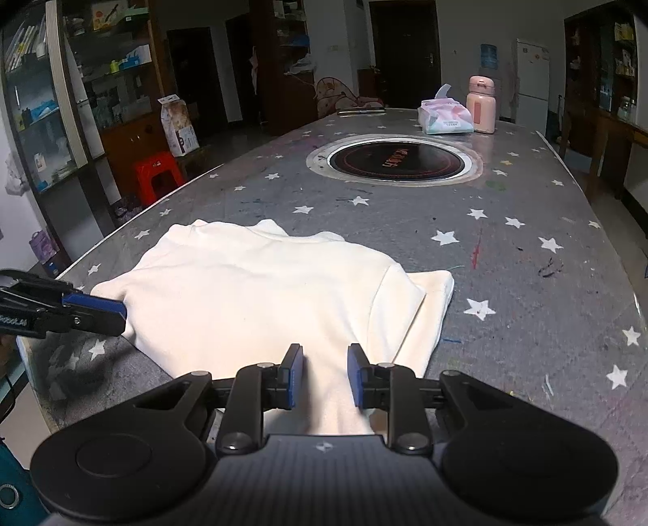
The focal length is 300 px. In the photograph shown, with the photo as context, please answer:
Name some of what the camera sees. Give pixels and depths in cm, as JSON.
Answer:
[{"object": "tissue pack", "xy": [446, 117], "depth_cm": 57.3}, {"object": "grey star-print table", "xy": [527, 283], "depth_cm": 21.7}, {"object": "red stool", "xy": [156, 170], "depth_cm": 170.5}, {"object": "pink bottle", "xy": [481, 105], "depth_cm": 57.8}, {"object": "round black hob", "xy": [397, 160], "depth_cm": 48.4}, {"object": "cream garment", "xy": [263, 283], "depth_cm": 22.0}]

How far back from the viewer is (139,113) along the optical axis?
1.769 meters

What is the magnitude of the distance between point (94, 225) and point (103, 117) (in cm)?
82.4

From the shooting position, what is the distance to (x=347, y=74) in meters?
3.443

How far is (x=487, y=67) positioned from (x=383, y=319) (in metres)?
4.891

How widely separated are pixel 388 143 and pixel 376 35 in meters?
4.647

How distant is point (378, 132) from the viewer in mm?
649

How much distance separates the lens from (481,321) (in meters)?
0.196

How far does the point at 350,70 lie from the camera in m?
3.391

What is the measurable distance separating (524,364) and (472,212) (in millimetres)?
207

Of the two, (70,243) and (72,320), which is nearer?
(72,320)

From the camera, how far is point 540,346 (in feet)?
0.556

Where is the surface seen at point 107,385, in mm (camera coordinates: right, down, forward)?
(-171, 84, 183)

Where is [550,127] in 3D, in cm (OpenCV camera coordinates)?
(319.8, -215.6, 293.3)

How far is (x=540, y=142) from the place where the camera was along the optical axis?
1.909 ft

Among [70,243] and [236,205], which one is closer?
[236,205]

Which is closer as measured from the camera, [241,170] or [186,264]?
[186,264]

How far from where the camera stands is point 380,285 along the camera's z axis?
0.201 metres
